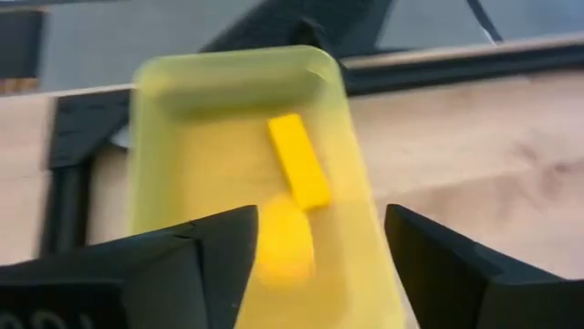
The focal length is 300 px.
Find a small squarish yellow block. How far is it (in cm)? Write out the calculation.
Location: (285, 254)
Edge pixels: (285, 194), (285, 287)
Apparent span = 287 − 194 = 93 px
Physical span ≈ 6.6 cm
Depth = focal length × physical span ÷ apparent span = 300 × 6.6 ÷ 93 = 21.3 cm
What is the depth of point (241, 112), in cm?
24.7
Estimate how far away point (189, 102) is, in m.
0.225
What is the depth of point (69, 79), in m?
1.219
